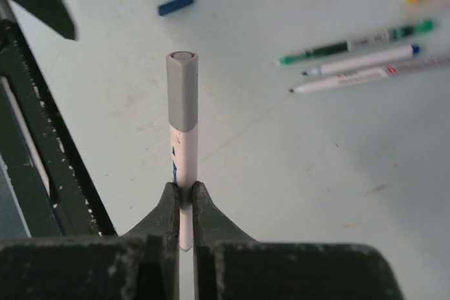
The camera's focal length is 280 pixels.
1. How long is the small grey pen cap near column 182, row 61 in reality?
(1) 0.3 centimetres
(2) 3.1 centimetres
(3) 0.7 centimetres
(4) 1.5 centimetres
2
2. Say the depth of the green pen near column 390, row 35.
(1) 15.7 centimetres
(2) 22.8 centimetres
2
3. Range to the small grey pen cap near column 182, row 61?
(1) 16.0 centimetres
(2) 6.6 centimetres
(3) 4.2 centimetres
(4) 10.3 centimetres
4
